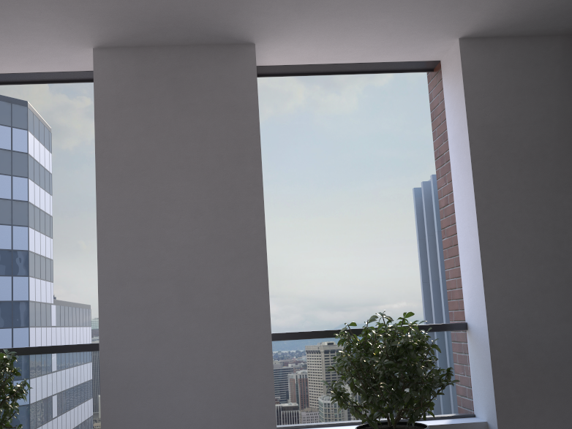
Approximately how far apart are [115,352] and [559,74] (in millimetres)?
3253

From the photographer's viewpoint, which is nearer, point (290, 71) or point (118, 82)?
point (118, 82)

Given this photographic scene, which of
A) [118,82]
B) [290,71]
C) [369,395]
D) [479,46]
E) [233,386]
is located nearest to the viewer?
[369,395]

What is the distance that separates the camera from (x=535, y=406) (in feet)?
12.7

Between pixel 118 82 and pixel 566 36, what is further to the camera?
pixel 566 36

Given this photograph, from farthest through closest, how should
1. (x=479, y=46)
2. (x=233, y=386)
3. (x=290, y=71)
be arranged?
(x=290, y=71) > (x=479, y=46) > (x=233, y=386)

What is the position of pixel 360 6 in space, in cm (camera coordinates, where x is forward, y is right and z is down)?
(370, 42, -117)

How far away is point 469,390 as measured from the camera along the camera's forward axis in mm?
4190

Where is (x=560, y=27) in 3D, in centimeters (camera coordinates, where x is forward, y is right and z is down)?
(416, 171, -117)

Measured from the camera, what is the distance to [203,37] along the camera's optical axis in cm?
394

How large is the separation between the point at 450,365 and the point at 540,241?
3.16ft

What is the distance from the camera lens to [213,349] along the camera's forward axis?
3743mm

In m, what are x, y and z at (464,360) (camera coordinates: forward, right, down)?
(4.22, 1.15, 0.95)

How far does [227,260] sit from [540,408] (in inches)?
80.8

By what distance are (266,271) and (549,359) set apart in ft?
5.83

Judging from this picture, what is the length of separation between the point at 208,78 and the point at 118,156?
73 cm

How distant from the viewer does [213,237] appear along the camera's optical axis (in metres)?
3.85

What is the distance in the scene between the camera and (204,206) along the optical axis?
388 cm

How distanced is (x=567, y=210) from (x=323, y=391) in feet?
6.21

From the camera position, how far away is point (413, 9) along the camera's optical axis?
12.4 feet

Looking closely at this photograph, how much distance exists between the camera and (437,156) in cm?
471

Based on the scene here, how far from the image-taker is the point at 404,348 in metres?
3.43

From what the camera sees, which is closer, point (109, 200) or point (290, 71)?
point (109, 200)
